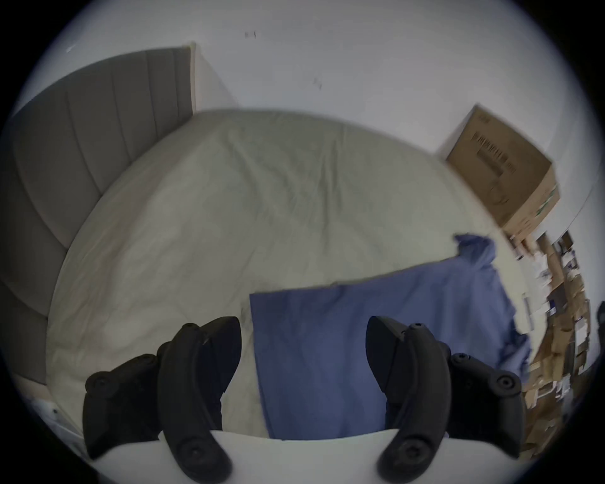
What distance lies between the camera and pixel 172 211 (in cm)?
23.9

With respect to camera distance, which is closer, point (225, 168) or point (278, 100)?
point (225, 168)

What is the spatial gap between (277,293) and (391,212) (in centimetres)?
27.0

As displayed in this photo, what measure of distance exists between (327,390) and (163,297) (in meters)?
0.211

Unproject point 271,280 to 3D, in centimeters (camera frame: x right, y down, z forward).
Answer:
(-3.7, 4.4, 20.6)

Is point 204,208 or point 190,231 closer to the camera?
point 190,231

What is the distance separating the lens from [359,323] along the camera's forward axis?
19.0cm

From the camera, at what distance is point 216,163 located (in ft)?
1.075

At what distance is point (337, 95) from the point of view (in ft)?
2.072

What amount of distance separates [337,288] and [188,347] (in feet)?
0.591

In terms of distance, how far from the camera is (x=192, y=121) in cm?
48.3

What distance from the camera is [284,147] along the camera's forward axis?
40.6cm

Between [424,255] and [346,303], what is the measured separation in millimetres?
190

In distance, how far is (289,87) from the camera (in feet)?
1.984

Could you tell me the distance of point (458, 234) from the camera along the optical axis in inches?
13.35

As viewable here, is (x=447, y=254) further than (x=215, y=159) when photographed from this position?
No

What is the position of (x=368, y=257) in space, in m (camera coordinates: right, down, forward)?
(0.097, 0.022, 0.250)
